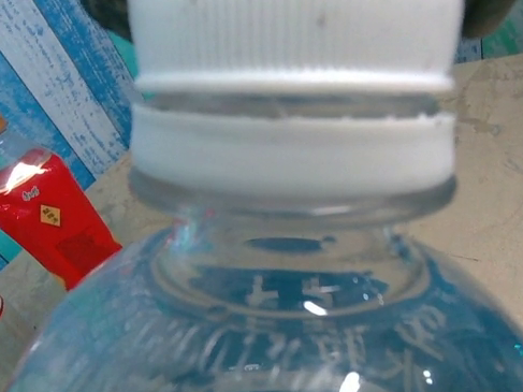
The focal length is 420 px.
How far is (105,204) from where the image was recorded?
0.62 m

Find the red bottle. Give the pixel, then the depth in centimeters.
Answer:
[38, 212], 28.1 centimeters

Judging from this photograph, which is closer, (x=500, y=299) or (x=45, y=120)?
(x=500, y=299)

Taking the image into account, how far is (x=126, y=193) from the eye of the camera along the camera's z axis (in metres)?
0.62

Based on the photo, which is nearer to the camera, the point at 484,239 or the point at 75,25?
the point at 484,239

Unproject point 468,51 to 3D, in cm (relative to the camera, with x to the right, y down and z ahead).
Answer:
(30.8, -21.4, 61.9)

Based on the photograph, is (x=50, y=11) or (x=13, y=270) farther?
(x=50, y=11)

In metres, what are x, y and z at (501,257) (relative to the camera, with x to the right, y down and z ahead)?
(0.178, 0.045, 0.301)

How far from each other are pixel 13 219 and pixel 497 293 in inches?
12.91

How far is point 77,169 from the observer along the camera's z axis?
0.69 metres

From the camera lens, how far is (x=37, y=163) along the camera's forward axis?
0.28m

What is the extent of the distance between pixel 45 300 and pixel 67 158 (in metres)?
0.28

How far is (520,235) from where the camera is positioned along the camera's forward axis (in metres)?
0.31

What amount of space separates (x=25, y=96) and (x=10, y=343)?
18.08 inches

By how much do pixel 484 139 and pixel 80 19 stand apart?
2.121ft

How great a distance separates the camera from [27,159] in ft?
0.92

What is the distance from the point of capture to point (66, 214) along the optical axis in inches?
11.53

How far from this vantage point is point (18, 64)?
62.6 centimetres
